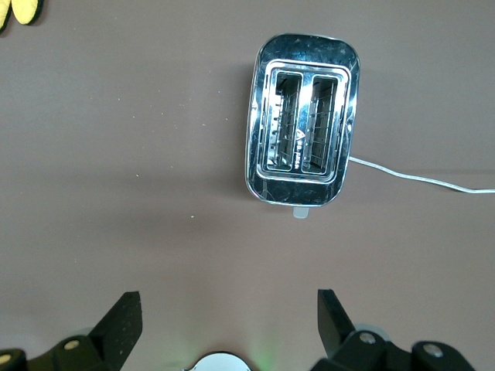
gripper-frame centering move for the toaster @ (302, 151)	3.6 inches right and 3.1 inches up.
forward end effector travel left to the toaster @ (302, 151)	11.1 inches.
